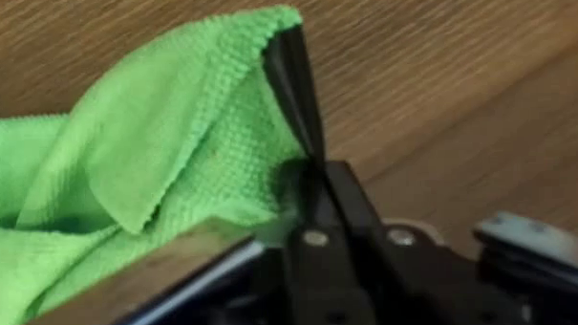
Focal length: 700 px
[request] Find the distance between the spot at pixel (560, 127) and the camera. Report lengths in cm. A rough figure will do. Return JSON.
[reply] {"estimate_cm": 30}
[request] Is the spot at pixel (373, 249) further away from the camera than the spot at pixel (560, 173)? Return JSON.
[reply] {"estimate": false}
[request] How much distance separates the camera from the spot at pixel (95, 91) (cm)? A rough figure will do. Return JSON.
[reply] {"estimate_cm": 24}
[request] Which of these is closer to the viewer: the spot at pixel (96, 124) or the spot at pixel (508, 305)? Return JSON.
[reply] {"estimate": "spot at pixel (508, 305)"}
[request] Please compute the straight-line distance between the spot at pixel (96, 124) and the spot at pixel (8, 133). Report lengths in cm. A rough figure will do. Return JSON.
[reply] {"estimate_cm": 5}
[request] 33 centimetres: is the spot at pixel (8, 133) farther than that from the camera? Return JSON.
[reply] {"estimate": false}
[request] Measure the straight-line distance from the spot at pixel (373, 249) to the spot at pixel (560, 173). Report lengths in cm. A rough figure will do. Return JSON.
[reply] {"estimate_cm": 20}
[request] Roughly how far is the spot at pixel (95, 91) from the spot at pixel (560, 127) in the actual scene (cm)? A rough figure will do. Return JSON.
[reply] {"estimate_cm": 19}
